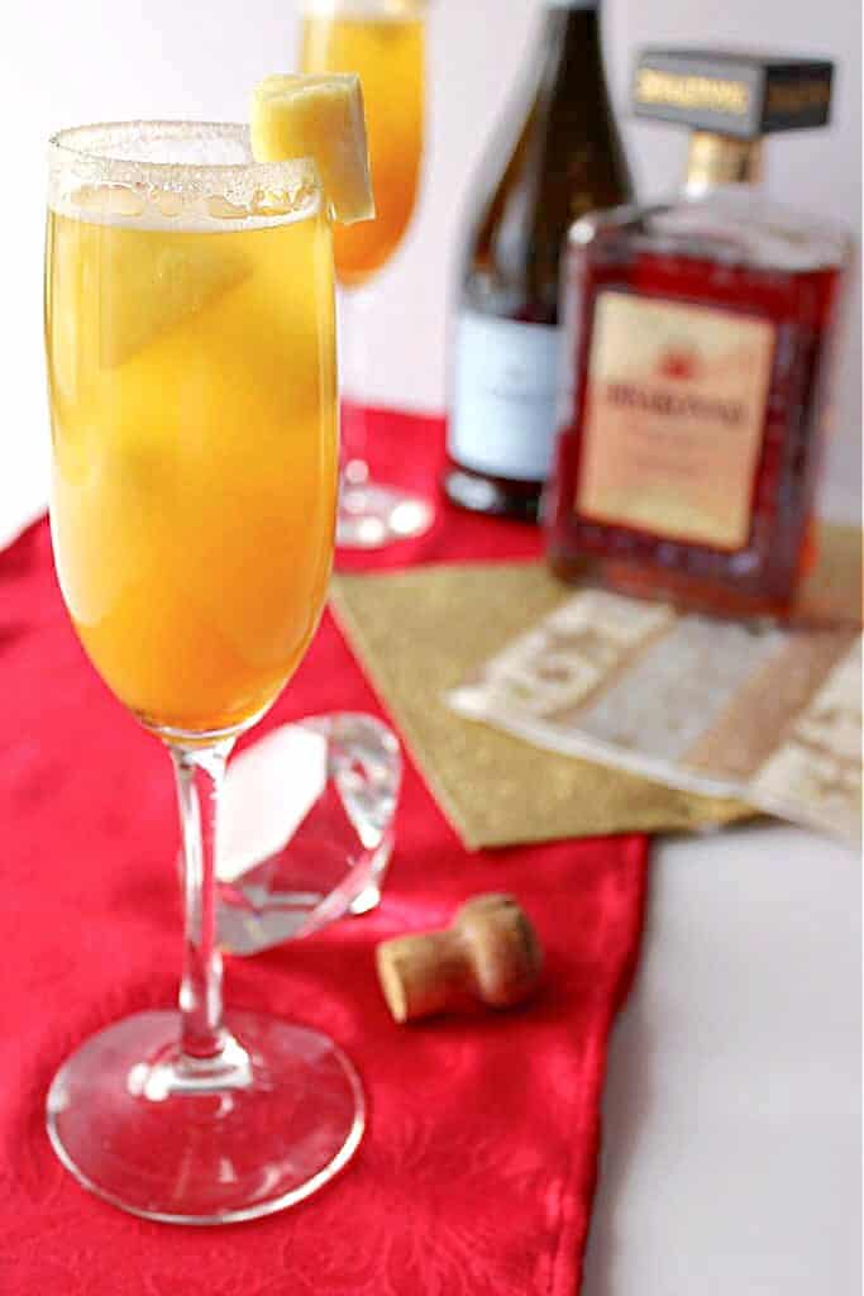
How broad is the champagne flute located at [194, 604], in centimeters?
5 centimetres
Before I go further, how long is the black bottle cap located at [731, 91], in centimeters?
6 centimetres
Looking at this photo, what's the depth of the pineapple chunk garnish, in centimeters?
53 centimetres
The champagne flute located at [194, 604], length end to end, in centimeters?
24 centimetres
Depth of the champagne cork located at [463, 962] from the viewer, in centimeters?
62 centimetres
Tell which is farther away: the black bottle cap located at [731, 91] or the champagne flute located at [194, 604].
The black bottle cap
